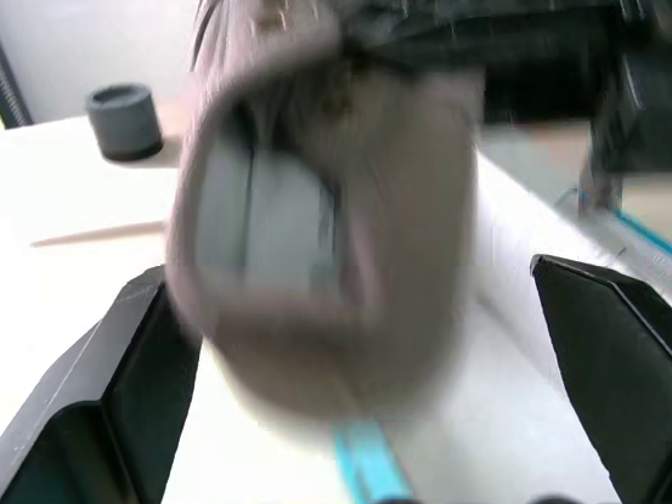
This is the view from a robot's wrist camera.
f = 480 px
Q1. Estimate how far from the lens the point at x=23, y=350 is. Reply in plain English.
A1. The depth is 29.1 centimetres.

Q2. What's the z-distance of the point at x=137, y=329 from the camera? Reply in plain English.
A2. Approximately 7.0 centimetres.

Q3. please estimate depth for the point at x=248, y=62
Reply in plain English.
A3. 7.9 centimetres, roughly.

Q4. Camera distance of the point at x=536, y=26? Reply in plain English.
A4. That's 9.7 centimetres.

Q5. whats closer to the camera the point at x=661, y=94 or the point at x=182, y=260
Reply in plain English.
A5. the point at x=182, y=260

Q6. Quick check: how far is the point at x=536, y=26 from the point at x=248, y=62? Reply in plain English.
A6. Around 6.1 centimetres, point to point.

